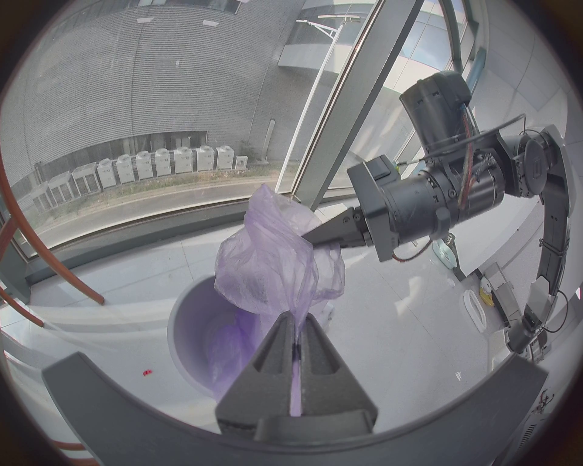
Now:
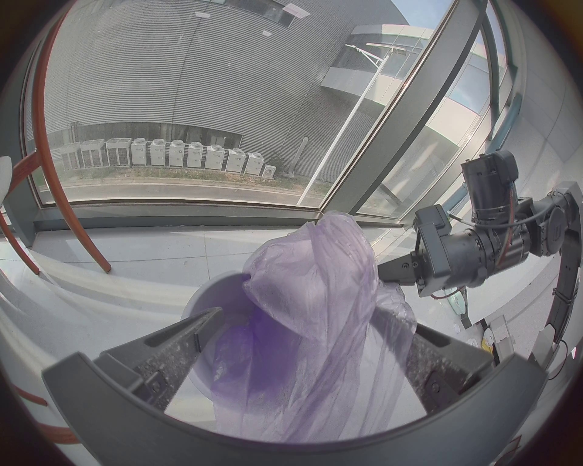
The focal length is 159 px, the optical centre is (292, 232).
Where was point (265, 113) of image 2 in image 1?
[223, 105]
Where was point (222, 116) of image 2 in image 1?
[181, 118]
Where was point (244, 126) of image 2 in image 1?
[207, 122]
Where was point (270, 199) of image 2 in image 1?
[247, 189]
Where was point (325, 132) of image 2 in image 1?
[289, 112]
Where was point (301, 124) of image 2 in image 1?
[263, 108]
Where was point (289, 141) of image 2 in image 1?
[254, 128]
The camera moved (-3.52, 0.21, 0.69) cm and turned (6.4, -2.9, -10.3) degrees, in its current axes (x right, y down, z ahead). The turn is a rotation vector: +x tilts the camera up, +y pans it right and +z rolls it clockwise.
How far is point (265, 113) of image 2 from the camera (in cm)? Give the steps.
In image 1: (223, 105)
Lens distortion: too large to triangulate
Estimated depth ≈ 41.8 cm
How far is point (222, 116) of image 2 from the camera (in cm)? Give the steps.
In image 1: (181, 118)
Lens distortion: too large to triangulate
Estimated depth ≈ 37.3 cm
